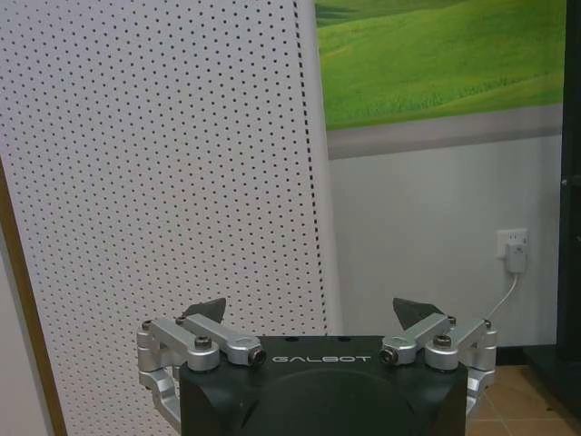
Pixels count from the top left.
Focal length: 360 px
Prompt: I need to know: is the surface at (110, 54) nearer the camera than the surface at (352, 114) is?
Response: yes

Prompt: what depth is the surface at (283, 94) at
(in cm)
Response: ~53.3 cm

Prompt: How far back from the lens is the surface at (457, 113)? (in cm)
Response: ~99.7 cm

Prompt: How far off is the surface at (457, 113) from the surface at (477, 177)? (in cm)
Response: ~18.9 cm

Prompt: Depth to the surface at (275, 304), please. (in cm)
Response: ~59.6 cm

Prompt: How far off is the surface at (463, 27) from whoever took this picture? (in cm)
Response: ~95.5 cm

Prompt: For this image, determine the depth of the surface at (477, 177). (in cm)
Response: ~102.5 cm

